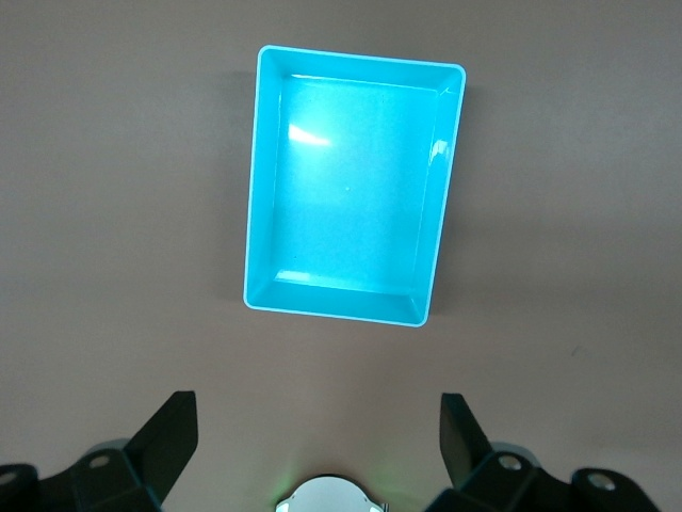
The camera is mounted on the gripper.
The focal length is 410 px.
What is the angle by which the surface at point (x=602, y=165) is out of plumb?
~90 deg

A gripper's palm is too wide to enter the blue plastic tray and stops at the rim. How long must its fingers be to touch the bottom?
~9.8 centimeters

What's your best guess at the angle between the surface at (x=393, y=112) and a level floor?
~1 deg

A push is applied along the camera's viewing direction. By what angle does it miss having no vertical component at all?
~77 deg

